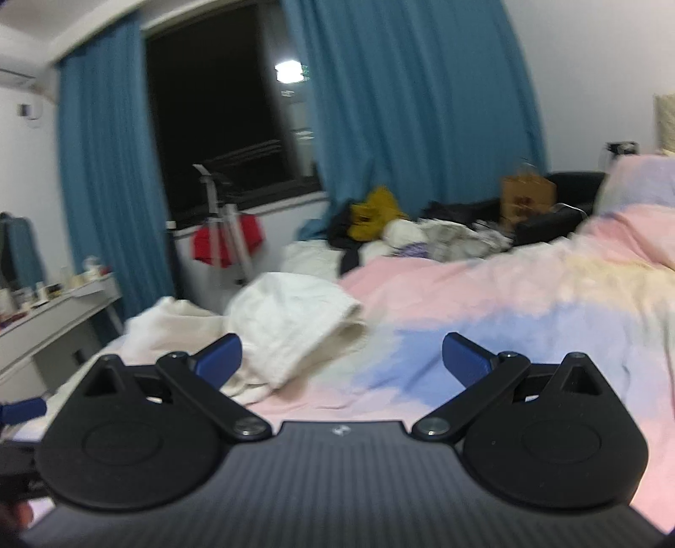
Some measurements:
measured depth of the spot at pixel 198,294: 1.81 meters
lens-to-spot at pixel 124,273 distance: 1.67 meters
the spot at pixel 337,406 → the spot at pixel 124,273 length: 1.94 meters
